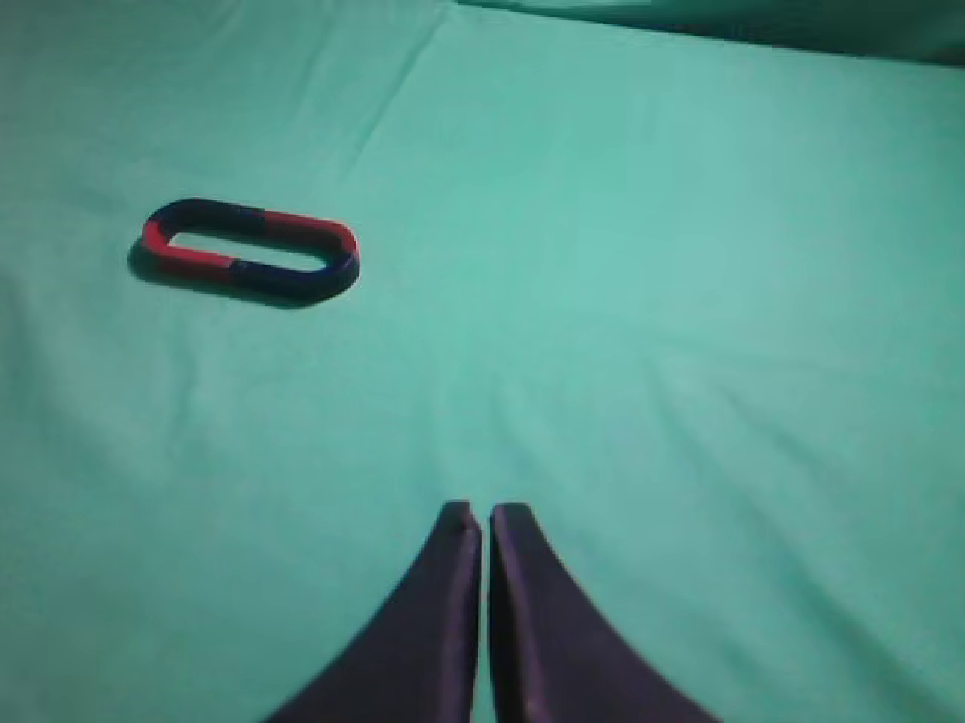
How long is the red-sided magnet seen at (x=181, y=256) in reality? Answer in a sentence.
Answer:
I make the red-sided magnet seen at (x=181, y=256) about 166 millimeters.
